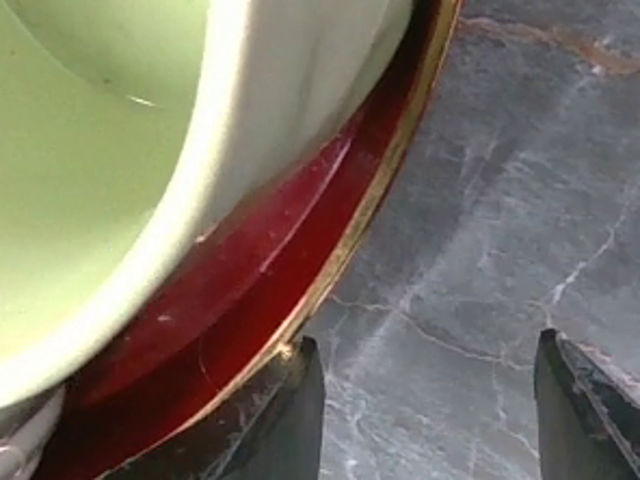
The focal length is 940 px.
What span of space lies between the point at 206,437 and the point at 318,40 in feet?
0.151

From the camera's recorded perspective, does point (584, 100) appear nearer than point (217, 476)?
No

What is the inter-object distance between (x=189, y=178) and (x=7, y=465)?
0.100 metres

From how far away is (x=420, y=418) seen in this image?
178mm

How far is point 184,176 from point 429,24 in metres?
0.065

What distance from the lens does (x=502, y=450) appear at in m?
0.175

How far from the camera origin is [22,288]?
100 mm

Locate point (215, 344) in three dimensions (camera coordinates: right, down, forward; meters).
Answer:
(-0.016, 0.017, 0.156)

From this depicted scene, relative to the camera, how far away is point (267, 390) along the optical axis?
11.8 cm

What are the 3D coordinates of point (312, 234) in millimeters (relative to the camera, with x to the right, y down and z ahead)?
(-1, -1, 143)

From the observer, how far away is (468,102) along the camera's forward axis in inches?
6.05

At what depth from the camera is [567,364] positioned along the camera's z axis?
0.123 metres

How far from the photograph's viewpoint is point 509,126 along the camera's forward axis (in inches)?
6.03

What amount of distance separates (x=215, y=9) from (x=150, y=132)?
3.66 inches

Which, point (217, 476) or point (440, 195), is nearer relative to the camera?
point (217, 476)

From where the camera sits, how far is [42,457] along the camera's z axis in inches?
6.47

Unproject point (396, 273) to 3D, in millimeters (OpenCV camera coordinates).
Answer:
(14, 6, 168)

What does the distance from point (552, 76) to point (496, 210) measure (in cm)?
2.5

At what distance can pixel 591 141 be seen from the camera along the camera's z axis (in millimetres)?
150

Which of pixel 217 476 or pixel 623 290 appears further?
pixel 623 290
